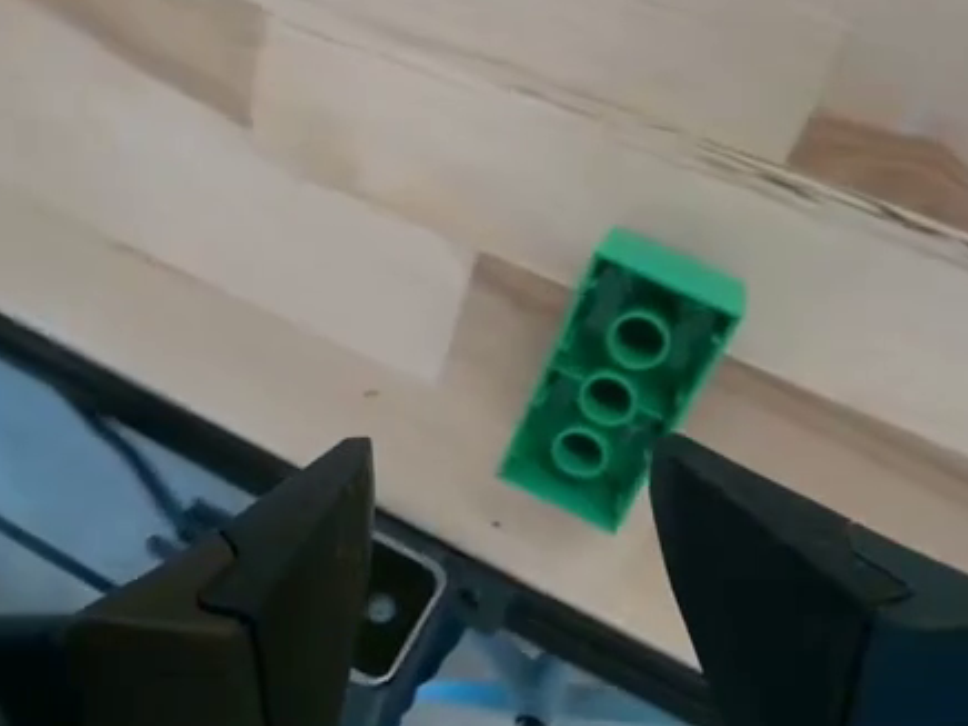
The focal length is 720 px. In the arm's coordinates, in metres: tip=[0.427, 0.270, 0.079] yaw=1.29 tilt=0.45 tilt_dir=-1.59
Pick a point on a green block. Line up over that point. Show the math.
Green block: pixel (658, 305)
Going straight down, the gripper lands at: (609, 326)
Error right in the picture ≈ 0.009 m
Error up in the picture ≈ 0.006 m
Picture right, in the arm's axes = (cos(yaw), sin(yaw)) = (cos(1.29), sin(1.29)) = (0.277, 0.961)
Picture up, in the arm's axes = (-sin(yaw), cos(yaw)) = (-0.961, 0.277)
Move = error right × picture right + error up × picture up = 0.009 × (0.277, 0.961) + 0.006 × (-0.961, 0.277) = (-0.003, 0.010) m
Target = tip + move = (0.427, 0.270) + (-0.003, 0.010) = (0.424, 0.280) m
Distance to move = √((-0.003)² + 0.010²) = 0.010 m
Lined up already (within 0.02 m)? 0.010 < 0.02, so yes
